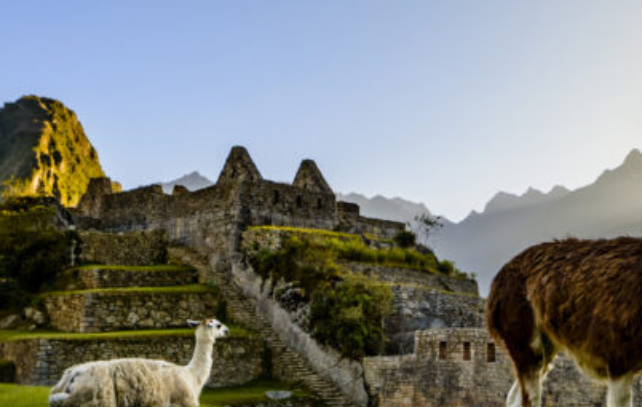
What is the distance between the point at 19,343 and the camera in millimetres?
20432

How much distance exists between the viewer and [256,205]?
28452mm

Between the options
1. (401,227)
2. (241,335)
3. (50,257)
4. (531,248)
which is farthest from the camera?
(401,227)

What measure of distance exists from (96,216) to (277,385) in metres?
18.7

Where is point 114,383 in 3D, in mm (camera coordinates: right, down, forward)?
(-3377, 3031, 10439)

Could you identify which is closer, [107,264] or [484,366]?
[484,366]

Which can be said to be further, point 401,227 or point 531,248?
point 401,227

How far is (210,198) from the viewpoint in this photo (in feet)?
97.0

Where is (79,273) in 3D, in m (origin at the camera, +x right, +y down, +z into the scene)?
(-9.60, 2.96, 25.99)

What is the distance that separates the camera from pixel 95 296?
2241 cm

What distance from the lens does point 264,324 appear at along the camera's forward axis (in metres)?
22.9

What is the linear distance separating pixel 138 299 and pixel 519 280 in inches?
754

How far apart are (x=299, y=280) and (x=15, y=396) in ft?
37.9

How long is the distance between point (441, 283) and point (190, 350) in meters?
11.2

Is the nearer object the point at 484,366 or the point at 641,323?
the point at 641,323

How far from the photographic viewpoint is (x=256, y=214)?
28.2 meters

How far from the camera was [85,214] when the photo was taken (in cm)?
3497

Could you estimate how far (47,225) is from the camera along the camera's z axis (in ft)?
95.2

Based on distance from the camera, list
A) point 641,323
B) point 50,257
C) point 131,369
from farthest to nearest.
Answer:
1. point 50,257
2. point 131,369
3. point 641,323

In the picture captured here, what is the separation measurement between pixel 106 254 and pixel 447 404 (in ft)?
60.2

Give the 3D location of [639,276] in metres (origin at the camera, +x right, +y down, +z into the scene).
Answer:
(2.68, 0.62, 4.84)

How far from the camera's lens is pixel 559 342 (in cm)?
552

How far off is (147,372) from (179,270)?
16.6 meters
